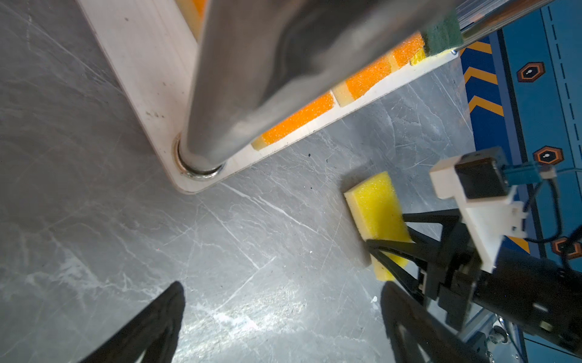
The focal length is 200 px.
**Question:** What forward advance puts the fingertips level with the yellow sponge at (372, 199)?
**Answer:** 162 millimeters

**Question:** By how much, and which way, is the yellow sponge at (372, 199) off to the side of the gripper?
**Answer:** 115 millimeters to the right

